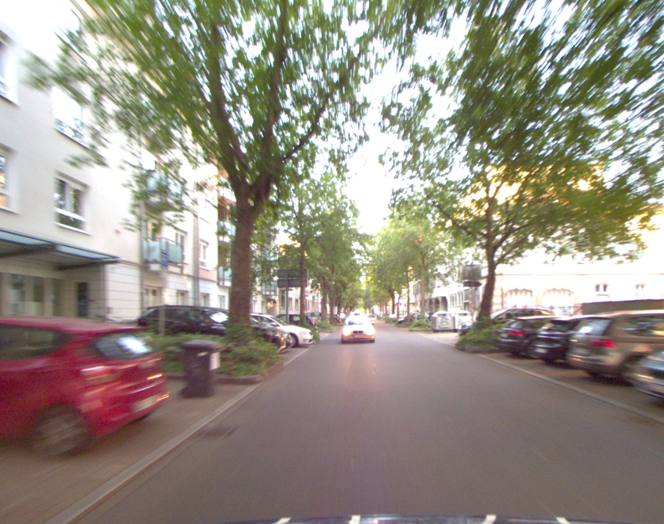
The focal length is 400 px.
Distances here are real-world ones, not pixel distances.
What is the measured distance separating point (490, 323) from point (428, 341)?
5.91m

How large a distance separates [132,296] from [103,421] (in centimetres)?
1301

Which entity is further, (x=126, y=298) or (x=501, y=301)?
(x=501, y=301)

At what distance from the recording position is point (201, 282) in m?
23.1

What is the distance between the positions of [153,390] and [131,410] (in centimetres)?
68

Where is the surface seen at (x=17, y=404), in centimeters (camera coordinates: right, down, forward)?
(-326, 150, 422)

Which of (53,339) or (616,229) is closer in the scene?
(53,339)

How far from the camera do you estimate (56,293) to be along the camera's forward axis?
14.5 m

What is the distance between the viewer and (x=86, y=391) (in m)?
4.25

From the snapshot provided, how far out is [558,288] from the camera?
31.2 m

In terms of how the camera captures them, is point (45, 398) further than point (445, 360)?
No

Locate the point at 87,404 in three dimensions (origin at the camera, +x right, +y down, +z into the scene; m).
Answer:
(-2.59, 1.53, 4.27)

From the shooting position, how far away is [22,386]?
4.30m

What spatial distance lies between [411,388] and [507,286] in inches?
1039

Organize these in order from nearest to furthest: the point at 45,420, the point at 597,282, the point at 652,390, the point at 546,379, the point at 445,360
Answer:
the point at 45,420 < the point at 652,390 < the point at 546,379 < the point at 445,360 < the point at 597,282

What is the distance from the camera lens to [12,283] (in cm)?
1476

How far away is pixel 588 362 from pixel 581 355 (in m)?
0.35

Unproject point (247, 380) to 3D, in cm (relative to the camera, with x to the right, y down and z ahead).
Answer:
(-186, 267, 882)

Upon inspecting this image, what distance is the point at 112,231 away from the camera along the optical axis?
15274 millimetres

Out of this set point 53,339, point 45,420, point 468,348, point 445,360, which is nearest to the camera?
point 45,420

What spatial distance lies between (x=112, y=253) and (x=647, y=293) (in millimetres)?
37310

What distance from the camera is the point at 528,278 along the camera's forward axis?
3151 cm

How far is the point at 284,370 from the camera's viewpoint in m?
11.6
